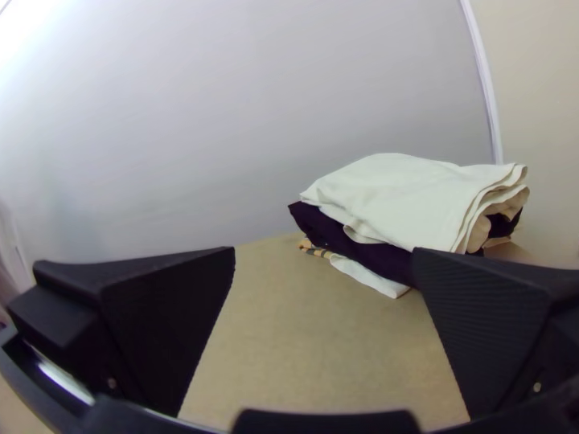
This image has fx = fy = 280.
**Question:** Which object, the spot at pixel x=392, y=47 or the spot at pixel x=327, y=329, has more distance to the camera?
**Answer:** the spot at pixel x=392, y=47

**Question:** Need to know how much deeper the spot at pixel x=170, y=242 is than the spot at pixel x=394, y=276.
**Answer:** roughly 41.7 cm

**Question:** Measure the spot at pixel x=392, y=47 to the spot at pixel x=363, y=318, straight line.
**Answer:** roughly 58.5 cm

